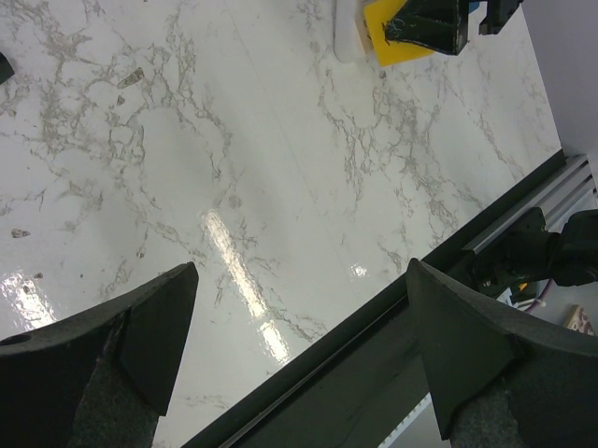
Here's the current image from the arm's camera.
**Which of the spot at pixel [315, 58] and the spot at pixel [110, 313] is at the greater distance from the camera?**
the spot at pixel [315, 58]

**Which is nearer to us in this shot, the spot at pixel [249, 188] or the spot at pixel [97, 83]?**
the spot at pixel [97, 83]

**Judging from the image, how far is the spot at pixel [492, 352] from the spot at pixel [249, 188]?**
approx. 29.4 centimetres

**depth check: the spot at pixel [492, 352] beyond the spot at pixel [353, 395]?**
no

